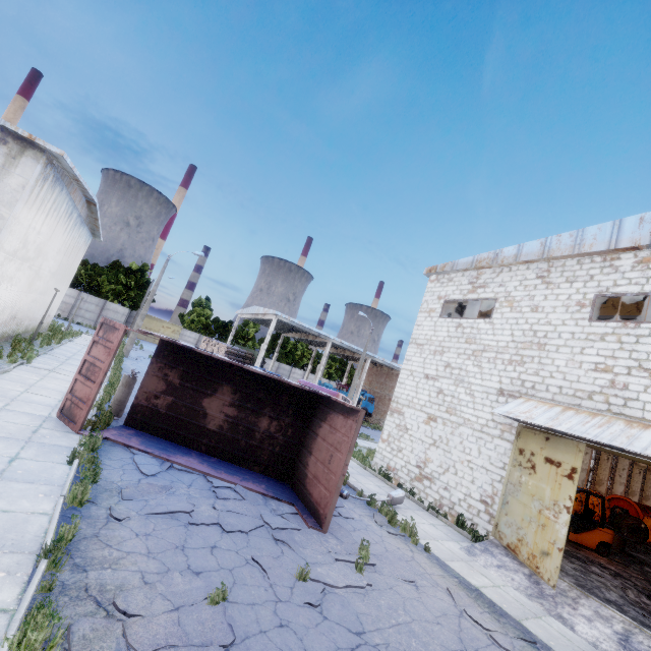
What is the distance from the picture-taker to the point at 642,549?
19000 millimetres

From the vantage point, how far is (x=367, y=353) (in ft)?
125

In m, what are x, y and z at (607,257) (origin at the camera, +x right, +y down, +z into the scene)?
(10.00, -2.40, 11.53)

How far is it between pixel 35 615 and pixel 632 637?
11.9 m

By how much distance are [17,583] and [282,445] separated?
6834 mm

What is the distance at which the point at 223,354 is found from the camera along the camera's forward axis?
31.4 meters

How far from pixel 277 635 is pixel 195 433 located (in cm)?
674

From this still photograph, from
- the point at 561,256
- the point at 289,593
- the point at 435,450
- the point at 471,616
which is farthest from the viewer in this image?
the point at 435,450

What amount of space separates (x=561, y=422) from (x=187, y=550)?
10.4 metres

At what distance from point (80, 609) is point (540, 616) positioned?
9.52 metres

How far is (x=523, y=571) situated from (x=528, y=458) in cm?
323

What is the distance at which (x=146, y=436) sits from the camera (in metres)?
9.92

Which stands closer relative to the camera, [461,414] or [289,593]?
[289,593]

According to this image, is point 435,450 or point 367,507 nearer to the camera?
point 367,507

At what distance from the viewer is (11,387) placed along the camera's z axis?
10.5 meters

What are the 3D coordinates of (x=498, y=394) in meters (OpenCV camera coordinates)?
(6.85, 2.71, 12.86)

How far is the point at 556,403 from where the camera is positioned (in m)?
11.1

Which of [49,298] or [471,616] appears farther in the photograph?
[49,298]

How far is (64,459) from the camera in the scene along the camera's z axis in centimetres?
721

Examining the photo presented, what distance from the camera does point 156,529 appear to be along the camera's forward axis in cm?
591

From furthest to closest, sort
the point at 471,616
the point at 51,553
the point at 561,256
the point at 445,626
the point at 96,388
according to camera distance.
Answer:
the point at 561,256 → the point at 96,388 → the point at 471,616 → the point at 445,626 → the point at 51,553

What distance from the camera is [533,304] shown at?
13.1 metres

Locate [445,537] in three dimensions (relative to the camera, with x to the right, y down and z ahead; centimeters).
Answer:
(394, 698, 1072)
